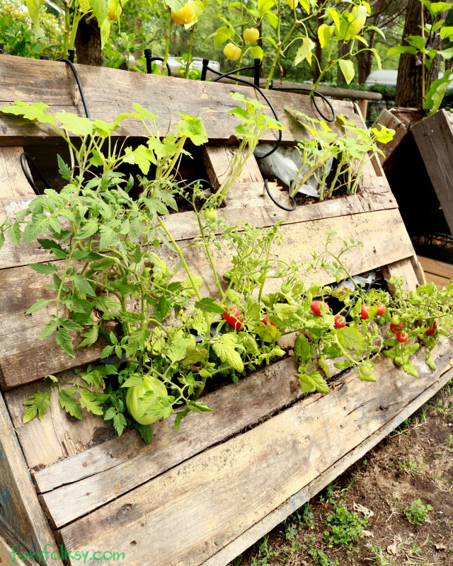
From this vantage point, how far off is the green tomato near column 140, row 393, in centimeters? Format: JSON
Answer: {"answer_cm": 79.3}
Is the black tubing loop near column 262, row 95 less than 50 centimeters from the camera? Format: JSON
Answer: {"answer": false}
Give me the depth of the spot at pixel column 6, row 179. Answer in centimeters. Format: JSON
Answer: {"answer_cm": 84.0}
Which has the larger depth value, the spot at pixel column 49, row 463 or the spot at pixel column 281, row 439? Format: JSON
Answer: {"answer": "spot at pixel column 281, row 439"}
